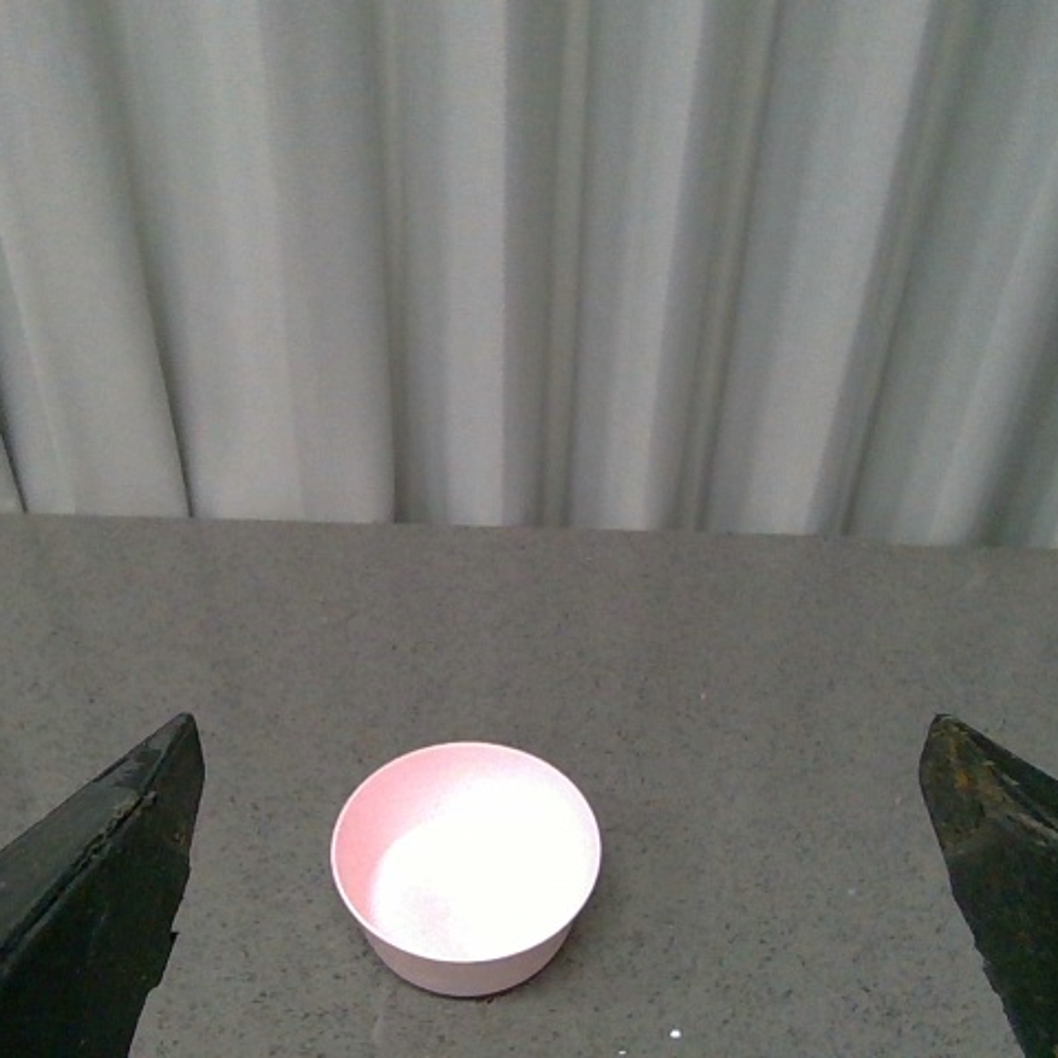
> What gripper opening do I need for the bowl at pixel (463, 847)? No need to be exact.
12 centimeters
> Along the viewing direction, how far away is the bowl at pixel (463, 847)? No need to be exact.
45 centimeters
